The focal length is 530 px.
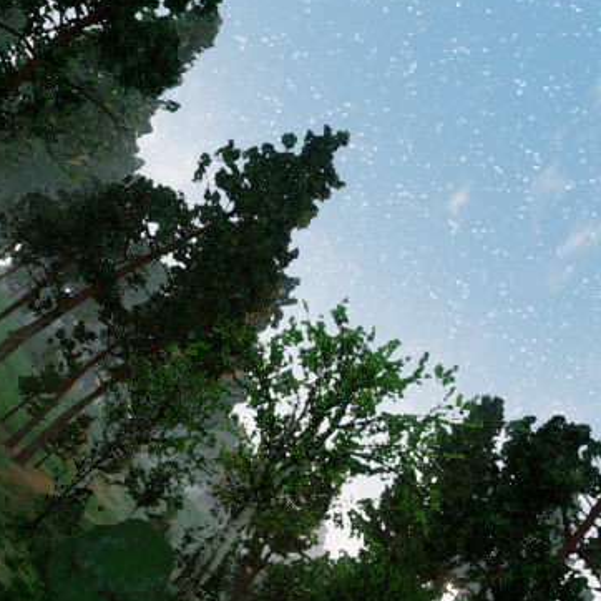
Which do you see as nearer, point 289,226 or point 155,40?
point 155,40

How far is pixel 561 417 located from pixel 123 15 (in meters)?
35.2

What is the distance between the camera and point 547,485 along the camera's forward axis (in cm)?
2958

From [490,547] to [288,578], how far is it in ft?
78.5

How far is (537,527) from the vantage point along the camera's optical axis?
27548mm

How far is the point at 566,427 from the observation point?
107 ft

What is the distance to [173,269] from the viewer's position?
154 ft

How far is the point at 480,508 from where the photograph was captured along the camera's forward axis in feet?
92.7

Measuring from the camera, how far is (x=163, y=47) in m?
32.0

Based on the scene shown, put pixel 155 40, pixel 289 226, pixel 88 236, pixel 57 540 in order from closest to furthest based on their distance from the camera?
1. pixel 57 540
2. pixel 155 40
3. pixel 88 236
4. pixel 289 226

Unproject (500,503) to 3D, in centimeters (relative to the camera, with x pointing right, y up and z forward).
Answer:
(1158, -1197, 2977)

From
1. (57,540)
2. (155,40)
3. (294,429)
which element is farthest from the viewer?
(294,429)

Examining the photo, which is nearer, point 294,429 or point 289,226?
point 294,429

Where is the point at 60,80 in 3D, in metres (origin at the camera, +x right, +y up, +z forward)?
(-13.09, 11.58, 30.54)

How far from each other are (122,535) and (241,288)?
23754mm

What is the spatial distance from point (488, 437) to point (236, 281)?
37.5 m

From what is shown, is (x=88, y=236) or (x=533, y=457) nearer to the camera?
(x=533, y=457)

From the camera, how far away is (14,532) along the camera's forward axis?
24075mm

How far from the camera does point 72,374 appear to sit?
49.4 meters

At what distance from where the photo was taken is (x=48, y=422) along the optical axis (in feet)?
211

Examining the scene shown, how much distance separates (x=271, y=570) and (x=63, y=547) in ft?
88.8

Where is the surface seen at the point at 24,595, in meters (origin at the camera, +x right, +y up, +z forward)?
(-9.72, -10.37, 16.97)

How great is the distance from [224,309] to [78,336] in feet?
46.1
